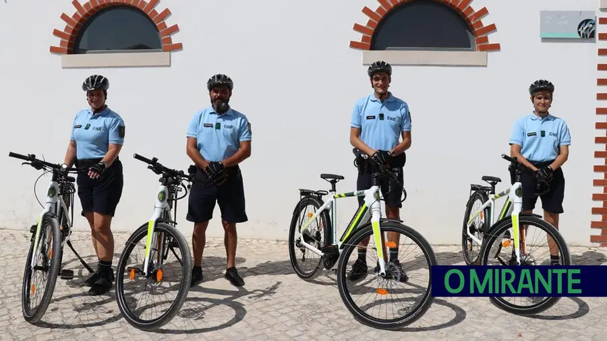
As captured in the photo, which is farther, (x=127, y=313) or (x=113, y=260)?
(x=113, y=260)

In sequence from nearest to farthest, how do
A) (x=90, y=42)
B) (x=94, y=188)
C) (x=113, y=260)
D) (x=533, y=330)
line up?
(x=533, y=330) → (x=94, y=188) → (x=113, y=260) → (x=90, y=42)

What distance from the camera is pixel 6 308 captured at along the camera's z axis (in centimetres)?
404

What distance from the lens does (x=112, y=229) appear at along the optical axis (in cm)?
682

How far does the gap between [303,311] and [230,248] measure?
1.02 meters

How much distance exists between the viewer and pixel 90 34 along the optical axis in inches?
269

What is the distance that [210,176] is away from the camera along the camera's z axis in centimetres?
432

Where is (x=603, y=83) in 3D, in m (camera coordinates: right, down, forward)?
(3.61, -1.05, 5.96)

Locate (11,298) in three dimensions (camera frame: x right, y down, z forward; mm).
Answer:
(-2531, 1109, 4293)

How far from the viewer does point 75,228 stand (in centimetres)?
693

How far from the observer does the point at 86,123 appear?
14.1 feet

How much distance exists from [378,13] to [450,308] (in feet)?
12.4

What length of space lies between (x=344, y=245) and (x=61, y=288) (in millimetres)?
2617

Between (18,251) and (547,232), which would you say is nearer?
(547,232)

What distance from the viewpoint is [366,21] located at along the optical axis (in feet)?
20.3

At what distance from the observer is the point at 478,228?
5.16m

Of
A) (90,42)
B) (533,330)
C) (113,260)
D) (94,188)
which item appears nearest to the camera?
(533,330)

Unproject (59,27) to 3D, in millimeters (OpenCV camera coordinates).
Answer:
(-3309, -1940, 6695)

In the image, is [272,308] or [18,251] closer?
[272,308]

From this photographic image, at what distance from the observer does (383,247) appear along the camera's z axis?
12.0 feet

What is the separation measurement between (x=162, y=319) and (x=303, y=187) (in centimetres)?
321

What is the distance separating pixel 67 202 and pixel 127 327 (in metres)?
1.57

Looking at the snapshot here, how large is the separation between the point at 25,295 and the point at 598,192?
6.25 meters
